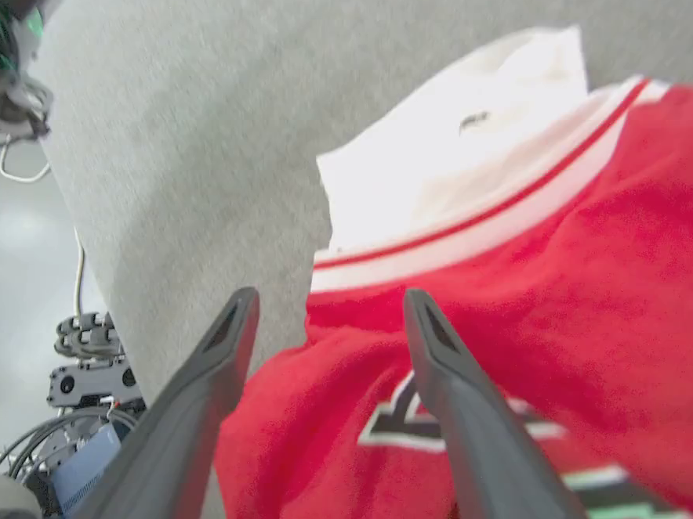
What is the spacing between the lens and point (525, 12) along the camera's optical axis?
18.9 cm

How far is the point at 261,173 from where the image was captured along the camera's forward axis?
206 mm

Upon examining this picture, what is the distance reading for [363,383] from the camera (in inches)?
5.81

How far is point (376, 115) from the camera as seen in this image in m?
0.192

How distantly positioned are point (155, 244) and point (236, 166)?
0.068 meters

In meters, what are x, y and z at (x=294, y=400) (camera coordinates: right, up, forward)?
(-0.020, -0.053, 0.146)

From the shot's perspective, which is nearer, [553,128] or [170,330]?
[553,128]

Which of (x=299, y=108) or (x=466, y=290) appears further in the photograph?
(x=299, y=108)

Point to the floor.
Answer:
[13, 228]

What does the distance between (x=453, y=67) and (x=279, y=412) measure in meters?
0.176

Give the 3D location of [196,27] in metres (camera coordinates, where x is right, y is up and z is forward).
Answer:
(-0.105, 0.163, 0.259)

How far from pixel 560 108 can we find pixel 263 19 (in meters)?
0.185

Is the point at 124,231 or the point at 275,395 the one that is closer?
the point at 275,395

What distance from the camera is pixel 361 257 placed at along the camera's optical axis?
0.171 m

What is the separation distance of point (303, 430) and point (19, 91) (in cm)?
17.4

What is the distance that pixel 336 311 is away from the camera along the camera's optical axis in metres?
0.169

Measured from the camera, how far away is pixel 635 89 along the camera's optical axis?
150 millimetres

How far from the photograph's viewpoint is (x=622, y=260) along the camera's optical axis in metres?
0.127
